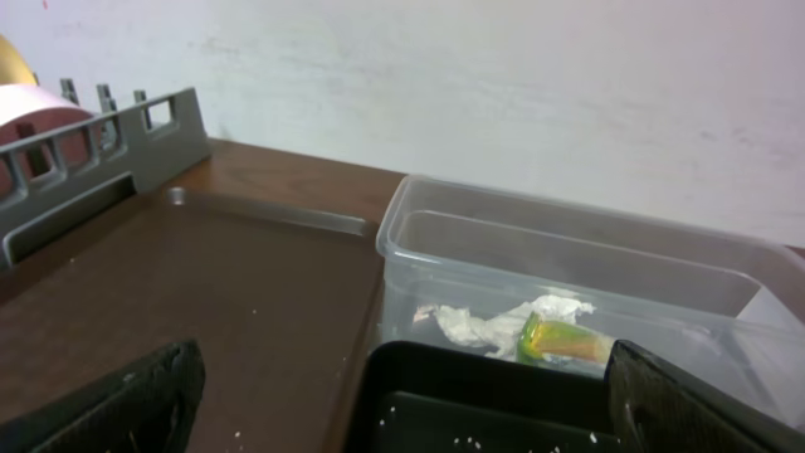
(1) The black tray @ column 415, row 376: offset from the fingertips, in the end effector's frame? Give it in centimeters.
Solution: right 1.1, then down 13.9, then forward 13.9
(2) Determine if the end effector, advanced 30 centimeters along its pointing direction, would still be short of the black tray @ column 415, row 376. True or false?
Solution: False
